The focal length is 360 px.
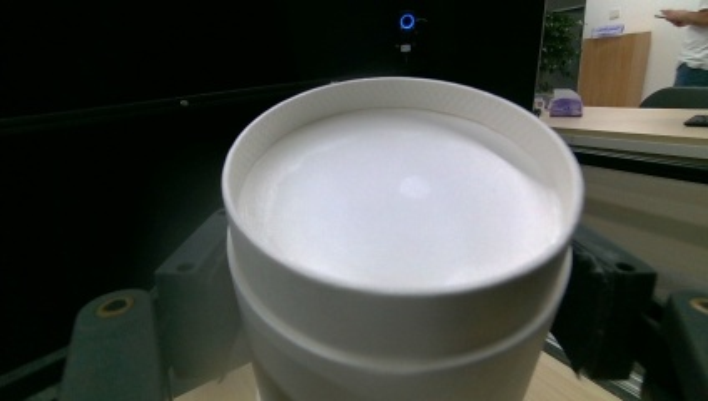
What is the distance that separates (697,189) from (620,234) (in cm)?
29.8

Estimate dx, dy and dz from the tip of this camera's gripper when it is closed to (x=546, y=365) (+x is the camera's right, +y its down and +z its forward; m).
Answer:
(0.263, 0.225, 0.394)

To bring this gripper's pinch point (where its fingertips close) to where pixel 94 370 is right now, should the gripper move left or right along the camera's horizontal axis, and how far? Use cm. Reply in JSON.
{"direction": "left", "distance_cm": 4.8}

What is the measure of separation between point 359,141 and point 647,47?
431.9 centimetres

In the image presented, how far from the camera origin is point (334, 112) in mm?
100

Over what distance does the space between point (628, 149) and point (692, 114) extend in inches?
19.08

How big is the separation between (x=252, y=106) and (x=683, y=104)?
90.18 inches

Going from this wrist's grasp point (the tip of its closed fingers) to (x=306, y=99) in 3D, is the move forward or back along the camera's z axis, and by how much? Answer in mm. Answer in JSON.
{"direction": "back", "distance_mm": 19}

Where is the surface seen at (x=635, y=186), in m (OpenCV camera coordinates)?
(1.055, -0.051, 1.347)

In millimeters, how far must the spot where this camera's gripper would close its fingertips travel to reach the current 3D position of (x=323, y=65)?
1117

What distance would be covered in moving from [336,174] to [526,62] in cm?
131.0

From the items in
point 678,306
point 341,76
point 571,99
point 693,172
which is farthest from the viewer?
point 571,99

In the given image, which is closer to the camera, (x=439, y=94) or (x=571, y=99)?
(x=439, y=94)

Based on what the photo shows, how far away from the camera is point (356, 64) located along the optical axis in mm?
1208

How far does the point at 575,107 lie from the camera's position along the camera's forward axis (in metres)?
1.68

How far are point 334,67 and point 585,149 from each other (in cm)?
86.5

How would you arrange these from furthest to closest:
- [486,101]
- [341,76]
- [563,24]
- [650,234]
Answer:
[563,24] → [650,234] → [341,76] → [486,101]

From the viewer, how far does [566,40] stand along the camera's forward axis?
11.989ft

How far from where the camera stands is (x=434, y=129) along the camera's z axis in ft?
0.31

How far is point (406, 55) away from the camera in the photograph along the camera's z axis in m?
1.32

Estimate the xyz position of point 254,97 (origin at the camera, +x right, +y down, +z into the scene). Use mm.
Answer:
(-271, -280, 994)

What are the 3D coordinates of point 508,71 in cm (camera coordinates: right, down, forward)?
(51.9, -43.1, 120.8)

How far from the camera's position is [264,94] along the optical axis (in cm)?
100.0

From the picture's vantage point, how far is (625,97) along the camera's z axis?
11.341 ft

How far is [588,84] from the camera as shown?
372.1cm

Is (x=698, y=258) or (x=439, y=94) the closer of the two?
(x=439, y=94)

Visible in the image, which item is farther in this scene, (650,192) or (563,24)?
(563,24)
